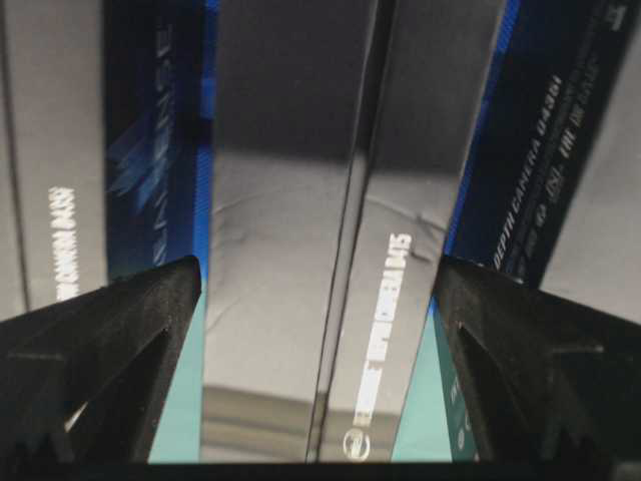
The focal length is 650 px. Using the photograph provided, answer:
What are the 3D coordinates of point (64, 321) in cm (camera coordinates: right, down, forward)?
(-4.1, 1.2, 10.6)

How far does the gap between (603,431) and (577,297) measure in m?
0.076

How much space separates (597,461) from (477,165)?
16.1 centimetres

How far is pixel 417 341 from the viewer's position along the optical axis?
16.1 cm

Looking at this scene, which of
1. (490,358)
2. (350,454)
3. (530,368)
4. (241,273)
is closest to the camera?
(530,368)

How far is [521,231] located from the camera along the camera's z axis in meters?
0.168

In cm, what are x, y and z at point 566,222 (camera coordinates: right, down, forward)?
(5.5, -0.6, 14.3)

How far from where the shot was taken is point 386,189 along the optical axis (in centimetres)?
14.1

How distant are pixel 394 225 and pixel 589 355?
2.42 inches

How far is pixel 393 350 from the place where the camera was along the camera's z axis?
16.3 cm

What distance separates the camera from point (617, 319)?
105 mm

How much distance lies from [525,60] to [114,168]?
0.120 metres

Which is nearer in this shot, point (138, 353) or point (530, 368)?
point (530, 368)

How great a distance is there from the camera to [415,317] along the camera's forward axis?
0.157m

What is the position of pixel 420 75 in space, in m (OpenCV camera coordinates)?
(0.020, -0.034, 0.129)

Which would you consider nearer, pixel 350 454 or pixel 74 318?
pixel 74 318

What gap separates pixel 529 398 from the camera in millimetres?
107

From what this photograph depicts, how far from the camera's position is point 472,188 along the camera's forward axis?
233 millimetres

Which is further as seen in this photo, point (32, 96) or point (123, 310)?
point (32, 96)

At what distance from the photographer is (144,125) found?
0.171 meters

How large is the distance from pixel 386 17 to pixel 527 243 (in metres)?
0.069

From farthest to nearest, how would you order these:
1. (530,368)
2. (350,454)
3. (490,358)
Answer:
(350,454) > (490,358) > (530,368)
